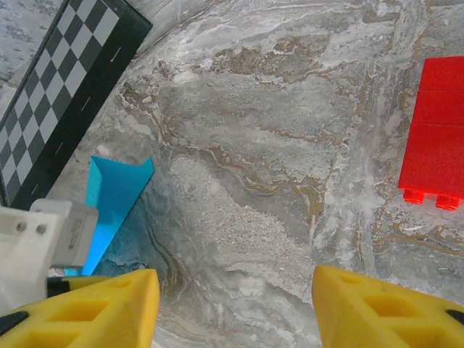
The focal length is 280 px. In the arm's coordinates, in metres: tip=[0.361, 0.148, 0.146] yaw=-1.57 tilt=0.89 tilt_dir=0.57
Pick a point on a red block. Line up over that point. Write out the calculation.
Red block: at (444, 72)
Going straight down, the gripper lands at: (338, 265)
Offset right in the picture ≈ 0.078 m
Offset up in the picture ≈ 0.103 m
Picture right, in the arm's axes = (cos(yaw), sin(yaw)) = (cos(-1.57), sin(-1.57)) = (0.001, -1.000)
Picture up, in the arm's axes = (-sin(yaw), cos(yaw)) = (1.000, 0.001)
Move = offset right × picture right + offset up × picture up = 0.078 × (0.001, -1.000) + 0.103 × (1.000, 0.001) = (0.103, -0.078) m
Goal = tip + move = (0.361, 0.148) + (0.103, -0.078) = (0.464, 0.070) m
Distance to move = √(0.103² + (-0.078)²) = 0.129 m
Lined up to begin with (within 0.02 m)? 0.129 ≥ 0.02, so no
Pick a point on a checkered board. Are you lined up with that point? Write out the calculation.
Checkered board: at (94, 38)
Going straight down, the gripper lands at: (338, 265)
Offset right in the picture ≈ -0.262 m
Offset up in the picture ≈ 0.283 m
Picture right, in the arm's axes = (cos(yaw), sin(yaw)) = (cos(-1.57), sin(-1.57)) = (0.001, -1.000)
Picture up, in the arm's axes = (-sin(yaw), cos(yaw)) = (1.000, 0.001)
Move = offset right × picture right + offset up × picture up = -0.262 × (0.001, -1.000) + 0.283 × (1.000, 0.001) = (0.283, 0.262) m
Goal = tip + move = (0.361, 0.148) + (0.283, 0.262) = (0.644, 0.410) m
Distance to move = √(0.283² + 0.262²) = 0.386 m
Lined up (within 0.02 m)? 0.386 ≥ 0.02, so no
